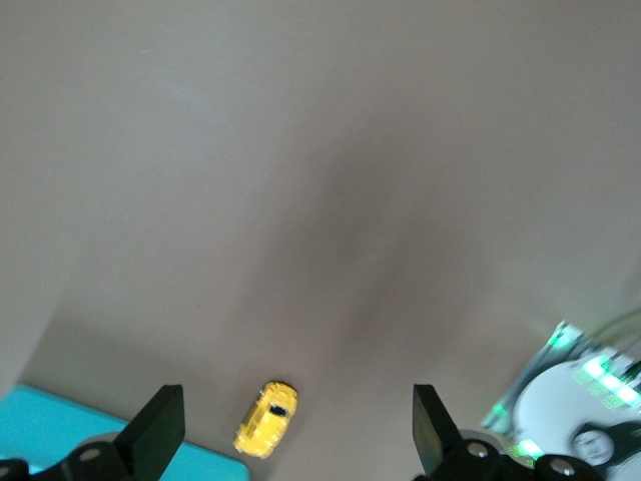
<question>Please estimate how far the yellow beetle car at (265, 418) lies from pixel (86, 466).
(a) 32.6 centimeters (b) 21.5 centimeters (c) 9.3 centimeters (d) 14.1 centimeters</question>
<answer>a</answer>
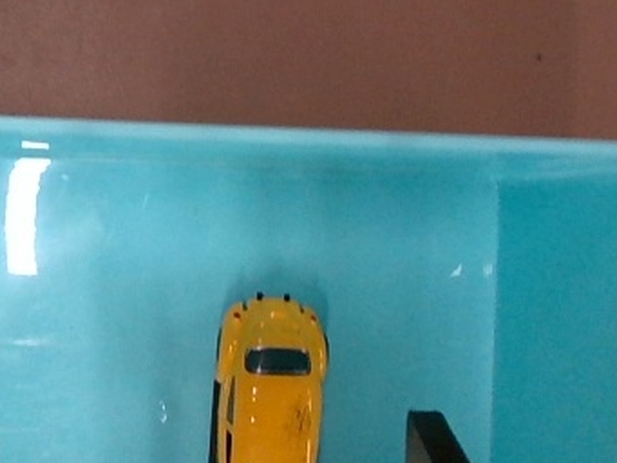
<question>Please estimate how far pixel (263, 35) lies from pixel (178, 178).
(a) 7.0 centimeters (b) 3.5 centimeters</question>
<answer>a</answer>
